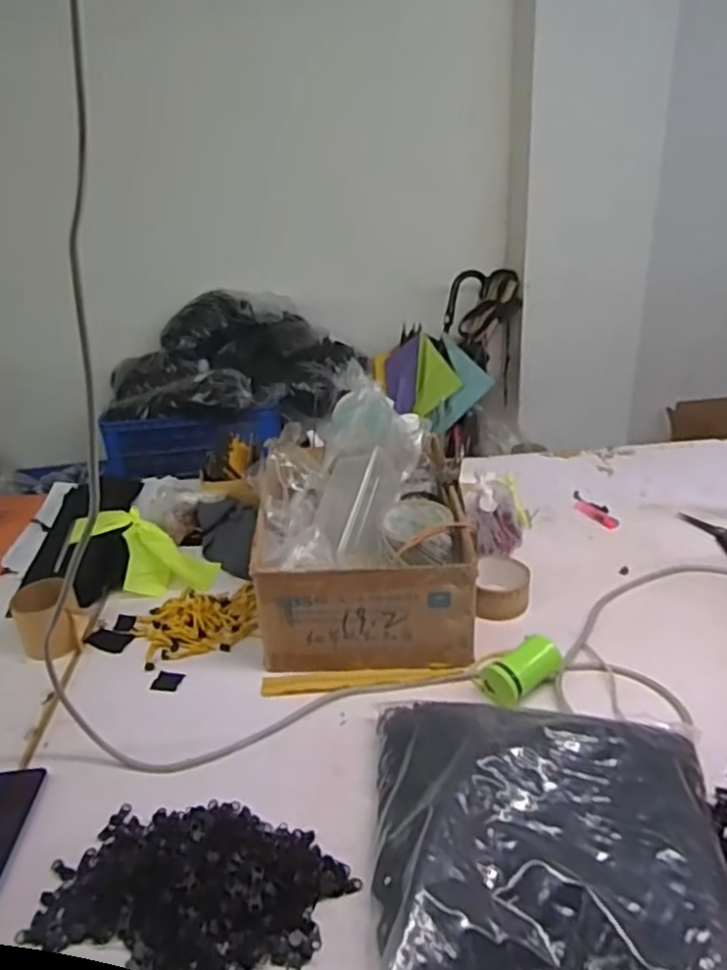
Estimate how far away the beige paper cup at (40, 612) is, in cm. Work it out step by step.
Edge pixels: (36, 581), (65, 656)
Real size ~ 10.7 cm
Apparent size = sqrt((65 - 36)**2 + (656 - 581)**2) = 80 px
Focal length ~ 690 px
Depth = focal length * real size / apparent size = 690 * 10.7 / 80 = 92.3 cm
